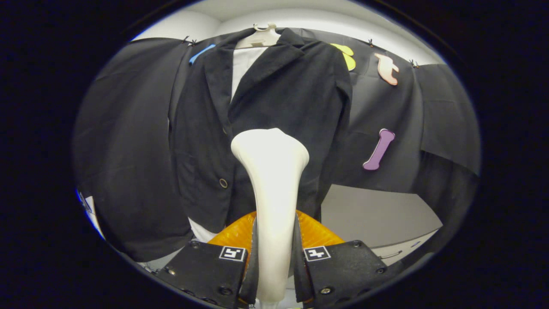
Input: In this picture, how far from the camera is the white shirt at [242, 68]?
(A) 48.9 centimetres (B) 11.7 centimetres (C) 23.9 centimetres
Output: C
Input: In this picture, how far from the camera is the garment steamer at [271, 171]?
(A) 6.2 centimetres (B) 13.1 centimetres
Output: B
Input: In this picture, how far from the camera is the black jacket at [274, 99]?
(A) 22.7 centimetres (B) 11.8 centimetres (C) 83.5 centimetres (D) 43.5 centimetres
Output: A
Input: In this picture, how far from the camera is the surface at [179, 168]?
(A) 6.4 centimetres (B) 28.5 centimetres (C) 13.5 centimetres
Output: B
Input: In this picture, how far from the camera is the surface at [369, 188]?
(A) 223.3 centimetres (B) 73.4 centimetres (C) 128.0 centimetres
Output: B
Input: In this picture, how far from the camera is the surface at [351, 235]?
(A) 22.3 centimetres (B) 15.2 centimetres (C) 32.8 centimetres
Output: A
